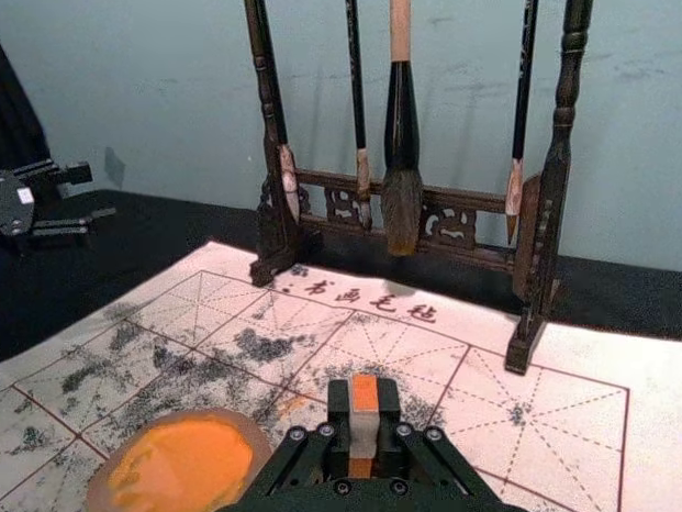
**Question:** Estimate the distance between the camera and the block located at (366, 394).
**Answer:** 14.8cm

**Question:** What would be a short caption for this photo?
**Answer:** Robot gripper at a calligraphy table

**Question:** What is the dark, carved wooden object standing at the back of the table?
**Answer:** A brush rack

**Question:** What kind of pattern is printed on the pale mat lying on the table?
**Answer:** Red grid with dashed guide lines

